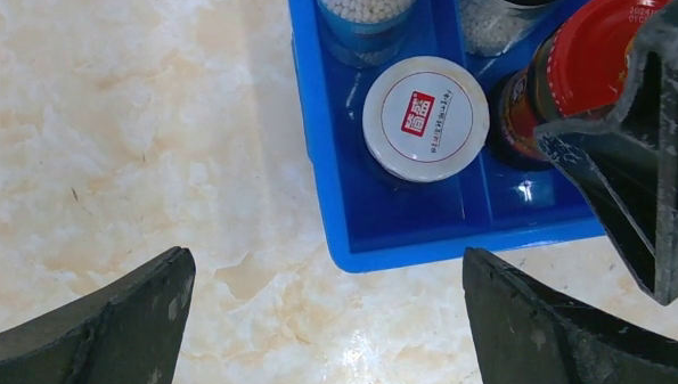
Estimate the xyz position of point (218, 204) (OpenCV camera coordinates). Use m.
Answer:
(-0.085, 0.009, 0.342)

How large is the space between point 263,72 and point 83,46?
13.1 cm

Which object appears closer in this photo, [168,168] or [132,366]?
[132,366]

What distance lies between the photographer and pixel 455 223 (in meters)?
0.327

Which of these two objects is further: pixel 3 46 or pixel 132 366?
pixel 3 46

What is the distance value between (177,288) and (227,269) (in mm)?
215

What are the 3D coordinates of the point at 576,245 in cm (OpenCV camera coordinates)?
(16.2, 3.7, 33.9)

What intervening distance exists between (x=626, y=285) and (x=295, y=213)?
231 mm

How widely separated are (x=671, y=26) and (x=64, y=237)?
36.5cm

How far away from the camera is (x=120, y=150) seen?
1.127ft

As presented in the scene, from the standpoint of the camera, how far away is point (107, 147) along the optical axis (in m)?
0.344

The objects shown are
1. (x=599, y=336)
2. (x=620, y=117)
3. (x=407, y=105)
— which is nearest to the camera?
(x=599, y=336)

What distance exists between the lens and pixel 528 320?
102mm

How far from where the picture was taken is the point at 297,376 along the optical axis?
33.8cm

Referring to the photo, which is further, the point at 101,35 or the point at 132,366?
the point at 101,35

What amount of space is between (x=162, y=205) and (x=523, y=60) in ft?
0.881

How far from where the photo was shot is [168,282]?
12.2 cm

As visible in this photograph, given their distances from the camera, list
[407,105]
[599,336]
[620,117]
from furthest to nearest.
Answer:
[407,105] > [620,117] > [599,336]

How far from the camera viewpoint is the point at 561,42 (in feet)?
0.662

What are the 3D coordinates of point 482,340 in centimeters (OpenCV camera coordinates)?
(3.8, 3.9, 13.1)

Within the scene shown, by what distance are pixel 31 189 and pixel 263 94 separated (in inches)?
7.09

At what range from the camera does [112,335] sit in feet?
0.296

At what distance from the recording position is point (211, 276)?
1.117 ft
